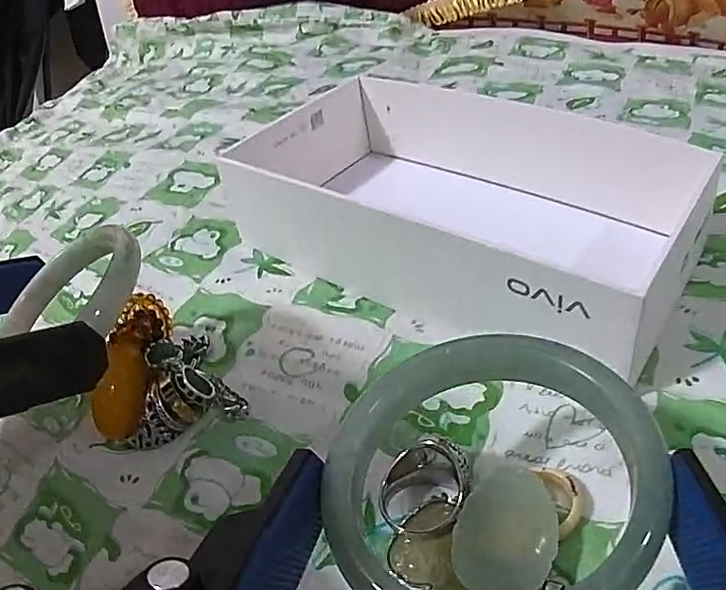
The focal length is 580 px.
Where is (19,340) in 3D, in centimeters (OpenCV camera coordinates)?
(-8.6, 1.0, 12.6)

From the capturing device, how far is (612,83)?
0.34 meters

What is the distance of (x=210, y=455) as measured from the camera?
0.592 ft

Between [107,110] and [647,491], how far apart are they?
53.8 cm

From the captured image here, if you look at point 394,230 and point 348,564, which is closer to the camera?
point 348,564

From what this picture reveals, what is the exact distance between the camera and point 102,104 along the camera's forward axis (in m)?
0.51

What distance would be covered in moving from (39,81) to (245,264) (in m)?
1.02

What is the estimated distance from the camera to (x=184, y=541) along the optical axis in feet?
0.52

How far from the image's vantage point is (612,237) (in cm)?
22.4

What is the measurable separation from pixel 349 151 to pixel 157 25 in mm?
456

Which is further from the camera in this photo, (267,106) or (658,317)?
(267,106)

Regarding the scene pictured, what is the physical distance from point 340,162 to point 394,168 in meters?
0.03

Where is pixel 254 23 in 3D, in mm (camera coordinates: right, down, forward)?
(-123, -276, 549)

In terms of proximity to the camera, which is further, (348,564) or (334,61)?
(334,61)

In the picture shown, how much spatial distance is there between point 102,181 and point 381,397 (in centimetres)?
31.0

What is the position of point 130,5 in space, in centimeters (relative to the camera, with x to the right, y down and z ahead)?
(-30.6, -34.9, 61.7)

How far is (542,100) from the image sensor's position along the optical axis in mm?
335

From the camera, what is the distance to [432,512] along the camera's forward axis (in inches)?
5.58

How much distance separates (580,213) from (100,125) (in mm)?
409

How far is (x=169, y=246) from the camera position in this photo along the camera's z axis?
0.918 ft

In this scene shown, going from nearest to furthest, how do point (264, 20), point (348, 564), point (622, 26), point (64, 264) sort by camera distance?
point (348, 564), point (64, 264), point (622, 26), point (264, 20)

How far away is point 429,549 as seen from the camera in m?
0.14

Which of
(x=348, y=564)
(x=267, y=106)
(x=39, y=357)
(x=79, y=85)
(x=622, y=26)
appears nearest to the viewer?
(x=348, y=564)
